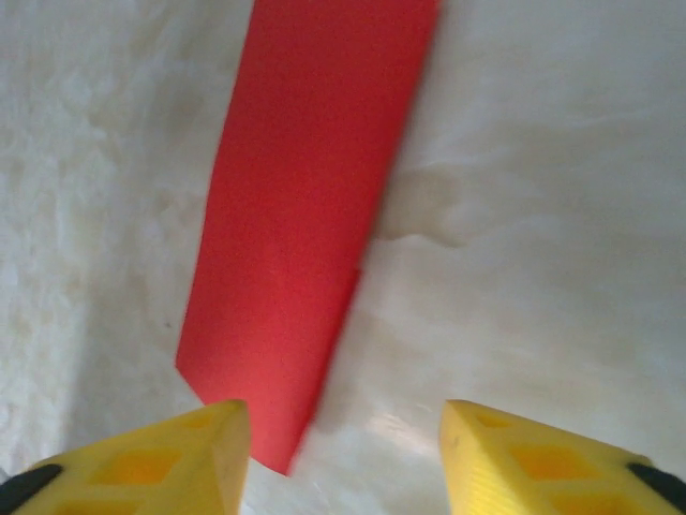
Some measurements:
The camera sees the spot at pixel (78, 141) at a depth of 284 mm.
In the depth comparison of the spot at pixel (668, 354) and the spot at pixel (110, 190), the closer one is the spot at pixel (668, 354).
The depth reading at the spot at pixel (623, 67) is 117 mm.
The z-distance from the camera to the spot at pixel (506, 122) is 134 mm.
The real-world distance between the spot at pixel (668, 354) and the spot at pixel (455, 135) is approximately 90 mm.
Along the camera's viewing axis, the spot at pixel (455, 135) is 144 mm out.
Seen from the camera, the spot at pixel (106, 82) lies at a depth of 263 mm.
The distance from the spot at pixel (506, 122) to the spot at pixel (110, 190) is 237 mm.
